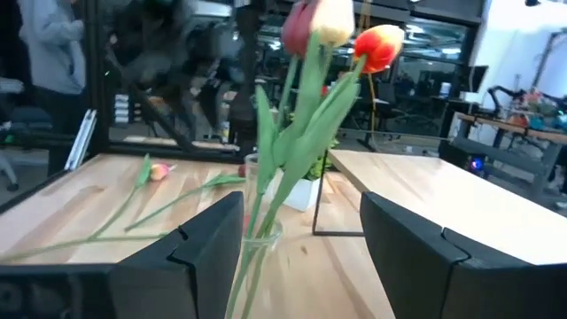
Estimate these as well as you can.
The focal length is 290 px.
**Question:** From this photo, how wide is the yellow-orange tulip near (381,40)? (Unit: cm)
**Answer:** 3.4 cm.

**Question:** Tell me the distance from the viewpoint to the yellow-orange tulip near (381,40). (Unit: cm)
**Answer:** 20.9 cm.

